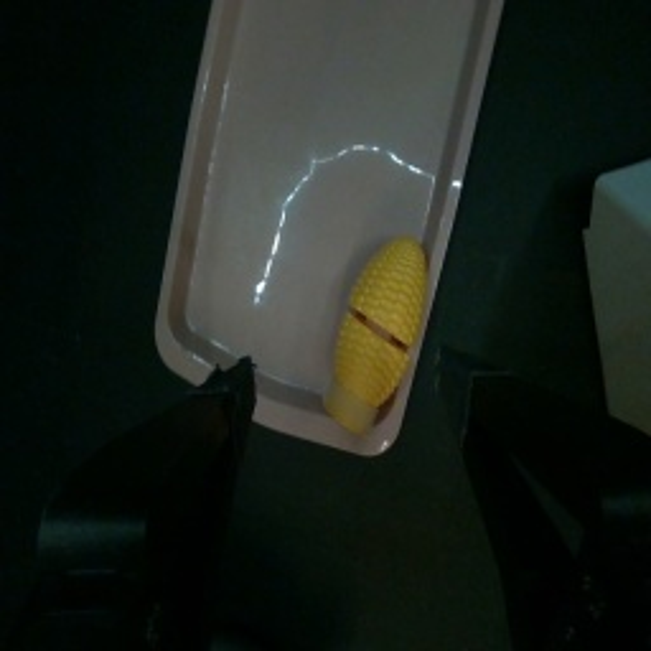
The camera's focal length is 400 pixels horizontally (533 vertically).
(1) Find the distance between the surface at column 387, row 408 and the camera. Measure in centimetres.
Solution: 21.1 centimetres
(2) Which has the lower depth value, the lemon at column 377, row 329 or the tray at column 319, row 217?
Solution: the lemon
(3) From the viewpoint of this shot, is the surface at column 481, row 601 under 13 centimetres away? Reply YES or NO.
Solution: NO
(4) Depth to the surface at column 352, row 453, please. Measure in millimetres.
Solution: 226 millimetres
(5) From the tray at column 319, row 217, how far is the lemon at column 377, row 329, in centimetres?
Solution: 6.1 centimetres
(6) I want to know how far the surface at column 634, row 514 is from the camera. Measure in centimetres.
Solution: 7.2 centimetres
